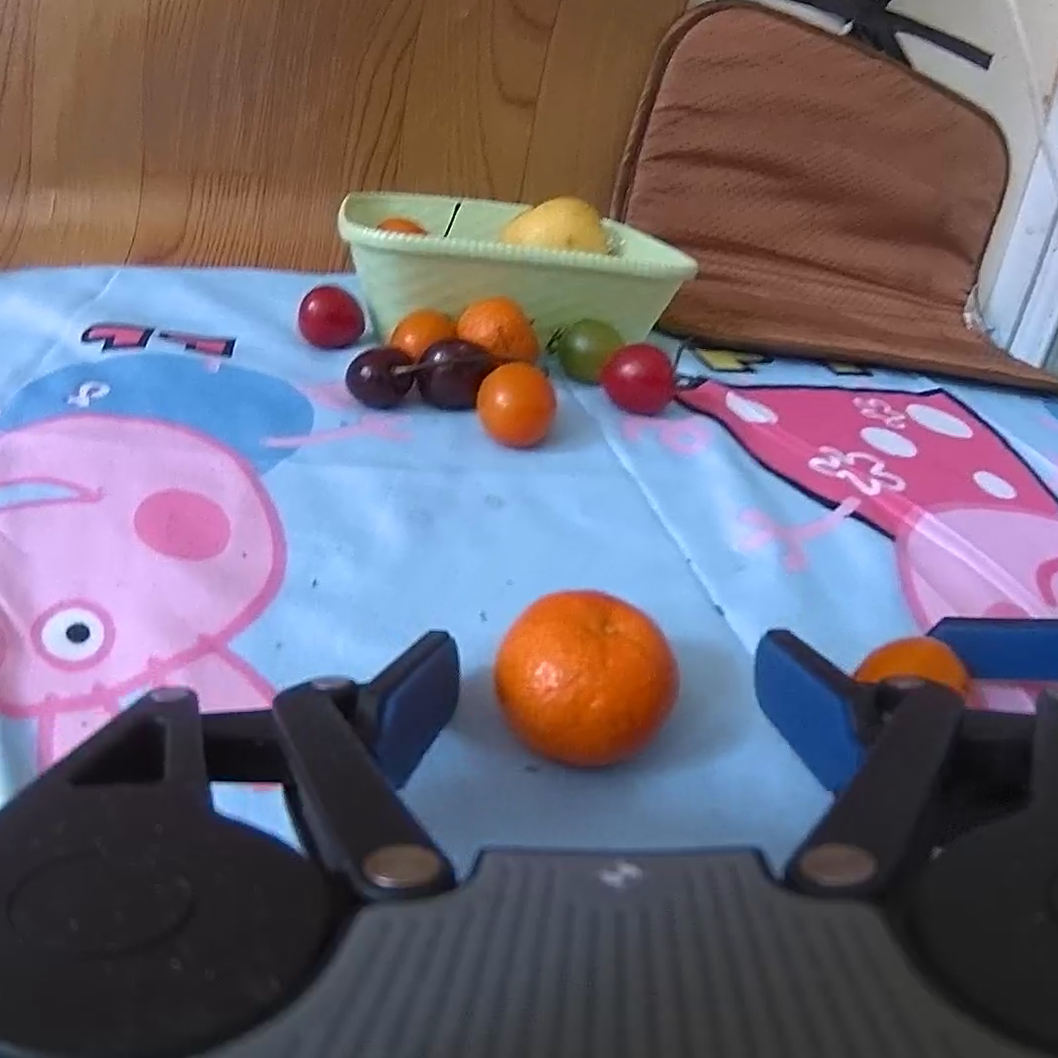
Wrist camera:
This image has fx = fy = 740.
Is the mandarin located at (587,677) more than 8 centimetres in width?
Answer: No
Now determine: the mandarin located at (587,677) or the green basket located at (444,280), which is farther from the camera?
Answer: The green basket
How far does the cartoon tablecloth located at (424,517) lie from the point of view of this shot? Don't use digits.
Answer: Twenty-one centimetres
What's the distance to the yellow fruit located at (558,225) from the camera position? Don't use digits.
Answer: Forty centimetres
